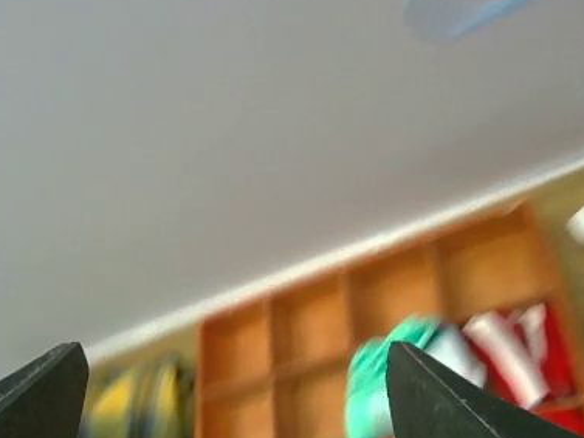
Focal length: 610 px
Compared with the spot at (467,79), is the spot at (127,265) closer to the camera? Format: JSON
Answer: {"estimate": false}
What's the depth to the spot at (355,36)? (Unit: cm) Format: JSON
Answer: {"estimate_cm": 43.8}
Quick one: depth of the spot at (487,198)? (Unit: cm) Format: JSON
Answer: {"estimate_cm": 57.4}
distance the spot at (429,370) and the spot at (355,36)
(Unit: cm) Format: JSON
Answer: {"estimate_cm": 35.6}
